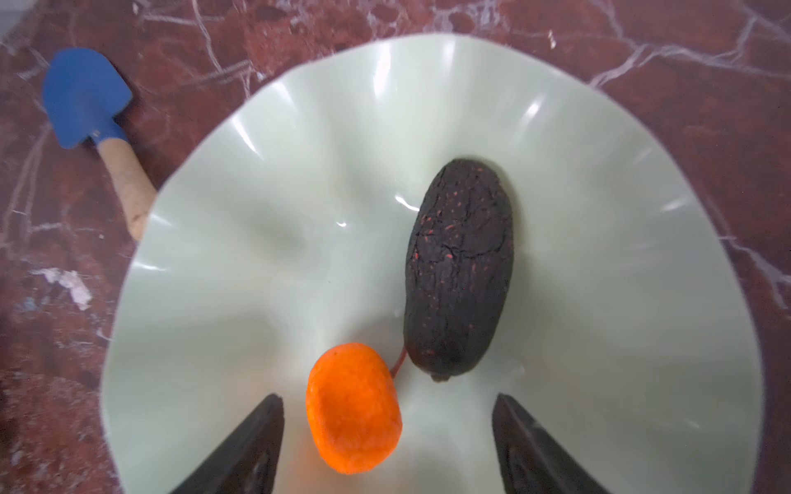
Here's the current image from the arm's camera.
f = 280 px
(1) How is the avocado positioned relative to the gripper's fingertips? Answer with x, y, z in centimeters, where the camera axes are x right, y up, z backward.
Solution: (3.1, 4.9, -1.8)
